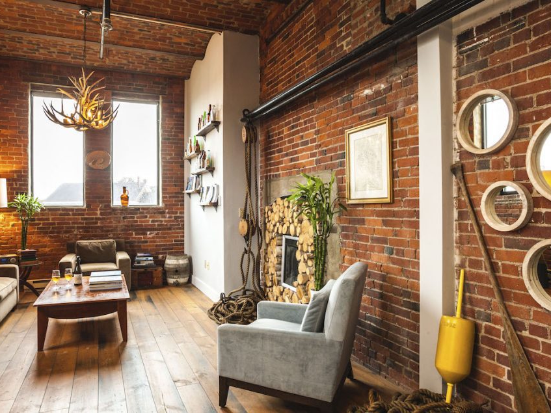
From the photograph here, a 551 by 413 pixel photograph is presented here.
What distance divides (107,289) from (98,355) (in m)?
0.83

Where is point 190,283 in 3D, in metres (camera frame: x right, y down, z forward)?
(-1.39, 1.26, 6.55)

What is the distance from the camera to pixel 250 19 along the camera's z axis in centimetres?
495

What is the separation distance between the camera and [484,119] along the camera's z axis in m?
2.32

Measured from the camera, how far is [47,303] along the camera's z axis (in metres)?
3.50

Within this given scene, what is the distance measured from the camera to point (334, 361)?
233cm

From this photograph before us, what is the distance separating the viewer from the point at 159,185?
6875mm

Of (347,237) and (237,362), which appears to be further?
(347,237)

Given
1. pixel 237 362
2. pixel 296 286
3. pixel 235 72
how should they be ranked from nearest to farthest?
pixel 237 362
pixel 296 286
pixel 235 72

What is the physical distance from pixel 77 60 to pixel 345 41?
4.65 meters

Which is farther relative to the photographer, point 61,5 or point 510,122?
point 61,5

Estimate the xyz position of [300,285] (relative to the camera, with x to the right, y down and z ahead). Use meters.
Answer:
(0.24, 0.76, 3.87)

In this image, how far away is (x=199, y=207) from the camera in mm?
6133

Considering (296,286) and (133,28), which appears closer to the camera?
(296,286)

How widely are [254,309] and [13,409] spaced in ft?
7.81

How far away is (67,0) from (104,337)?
3.71 metres

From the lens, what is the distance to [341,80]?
3424 millimetres

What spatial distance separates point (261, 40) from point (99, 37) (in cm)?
232

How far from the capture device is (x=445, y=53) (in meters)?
2.44

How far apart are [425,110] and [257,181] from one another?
2827 mm

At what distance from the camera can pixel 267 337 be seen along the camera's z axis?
8.00 feet

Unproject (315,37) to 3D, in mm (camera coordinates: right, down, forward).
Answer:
(380, -1626, 3878)

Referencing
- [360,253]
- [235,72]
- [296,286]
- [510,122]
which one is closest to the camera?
[510,122]
